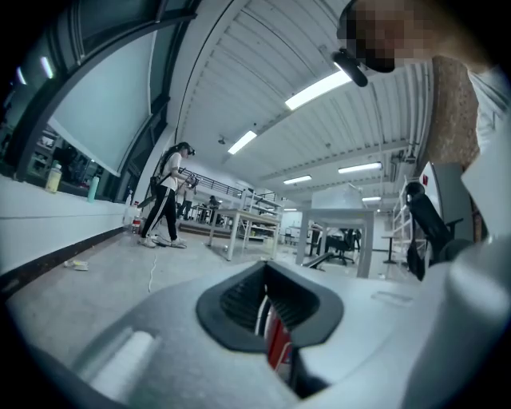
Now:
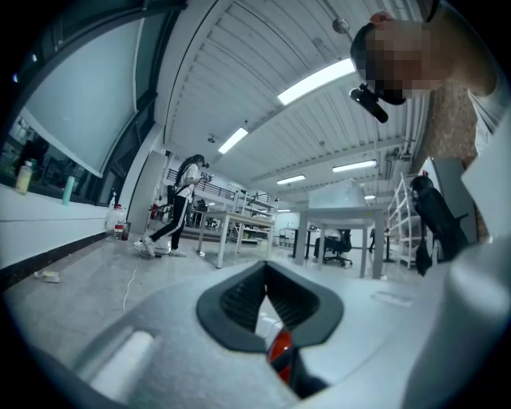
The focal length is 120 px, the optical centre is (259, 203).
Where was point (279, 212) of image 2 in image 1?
[285, 211]
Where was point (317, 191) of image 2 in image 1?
[319, 193]
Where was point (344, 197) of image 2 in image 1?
[342, 199]
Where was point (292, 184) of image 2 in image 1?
[299, 184]
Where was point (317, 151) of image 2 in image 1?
[323, 152]
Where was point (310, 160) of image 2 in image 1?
[317, 161]
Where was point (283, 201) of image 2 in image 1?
[290, 200]
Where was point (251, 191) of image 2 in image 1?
[258, 190]
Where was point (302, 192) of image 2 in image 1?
[308, 192]
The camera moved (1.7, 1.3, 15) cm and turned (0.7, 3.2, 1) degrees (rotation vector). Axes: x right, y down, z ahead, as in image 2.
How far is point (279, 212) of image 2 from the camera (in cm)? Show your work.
In image 1: (285, 211)
Lens distortion: small
With the camera's turn undone = (285, 211) rotated by (-0.7, -3.2, -1) degrees = (278, 212)
Shift in x = 278 − 279 = -1 px, too small to triangulate
Depth ≈ 492.1 cm
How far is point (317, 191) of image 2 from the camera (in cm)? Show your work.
In image 1: (319, 193)
Lens distortion: small
With the camera's turn undone = (319, 193) rotated by (-0.7, -3.2, -1) degrees = (311, 194)
Shift in x = 311 − 317 = -6 px, too small to triangulate
Depth ≈ 104.6 cm
